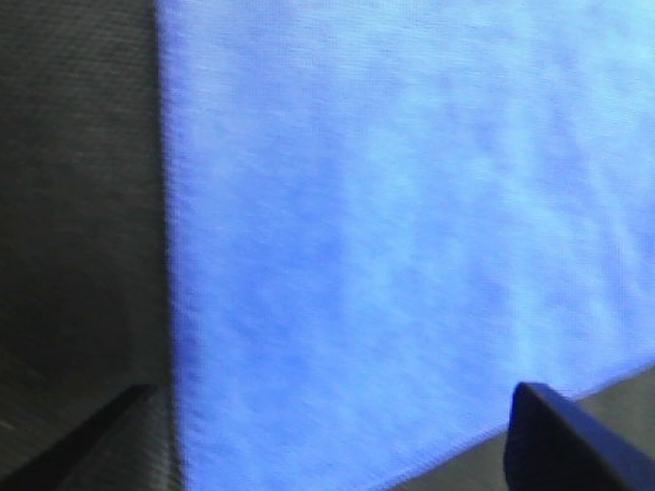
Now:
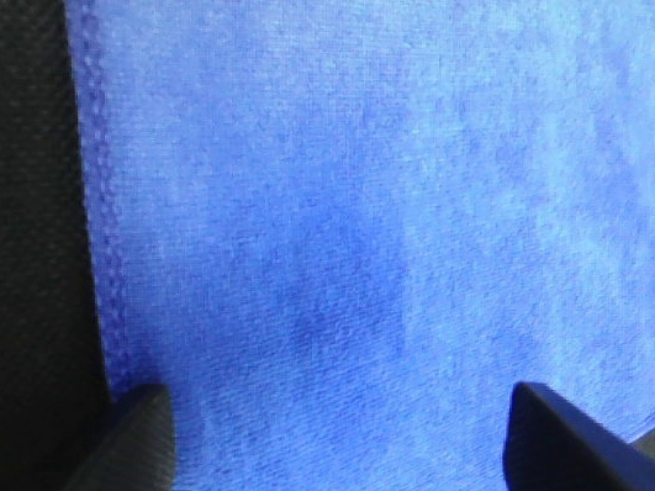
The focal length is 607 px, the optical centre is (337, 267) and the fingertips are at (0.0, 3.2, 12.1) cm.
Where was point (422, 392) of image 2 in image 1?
[413, 319]
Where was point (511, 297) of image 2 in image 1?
[485, 248]
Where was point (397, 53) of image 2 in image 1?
[393, 34]
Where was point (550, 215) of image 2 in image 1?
[516, 183]
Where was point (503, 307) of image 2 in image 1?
[479, 256]
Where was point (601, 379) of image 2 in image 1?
[558, 332]
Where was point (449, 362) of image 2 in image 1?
[434, 296]
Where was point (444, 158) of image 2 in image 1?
[431, 124]
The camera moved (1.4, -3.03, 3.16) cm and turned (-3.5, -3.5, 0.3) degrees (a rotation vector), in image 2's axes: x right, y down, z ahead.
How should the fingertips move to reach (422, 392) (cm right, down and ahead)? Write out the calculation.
In image 1: (413, 319)
Lens distortion: small
With the camera's turn undone = (413, 319) rotated by (3.5, 3.5, -0.3) degrees = (451, 282)
Parallax in y = 282 - 392 = -110 px
Pixels from centre = 282 - 267 = 15 px
Depth = (focal length * move down - pixels from centre * move ahead) / parallax = (607 * (-3.03) - 15 * 3.16) / (-110) = (-1839.21 - 47.4) / (-110) = -1886.61 / (-110) = 17.2 cm
Right of the camera = (x - centre x) * depth / focal length = (422 - 337) * 17.2 / 607 = 2.4 cm
Down from the camera = (y - centre y) * depth / focal length = (392 - 267) * 17.2 / 607 = 3.5 cm
Offset = (right, down, depth) - fingertips = (2.4, 3.5, 17.2) - (0.0, 3.2, 12.1) = (2.4, 0.3, 5.1) cm
Between the fingers? no
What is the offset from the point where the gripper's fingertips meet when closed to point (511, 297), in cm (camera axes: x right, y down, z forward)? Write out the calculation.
In image 1: (485, 248)
Lens distortion: small
With the camera's turn undone = (485, 248) rotated by (3.5, 3.5, -0.3) degrees = (525, 209)
Parallax in y = 209 - 297 = -88 px
Pixels from centre = 209 - 267 = -58 px
Depth = (focal length * move down - pixels from centre * move ahead) / parallax = (607 * (-3.03) - (-58) * 3.16) / (-88) = (-1839.21 - (-183.28)) / (-88) = -1655.93 / (-88) = 18.8 cm
Right of the camera = (x - centre x) * depth / focal length = (511 - 337) * 18.8 / 607 = 5.4 cm
Down from the camera = (y - centre y) * depth / focal length = (297 - 267) * 18.8 / 607 = 0.9 cm
Offset = (right, down, depth) - fingertips = (5.4, 0.9, 18.8) - (0.0, 3.2, 12.1) = (5.4, -2.3, 6.7) cm
Between the fingers? no
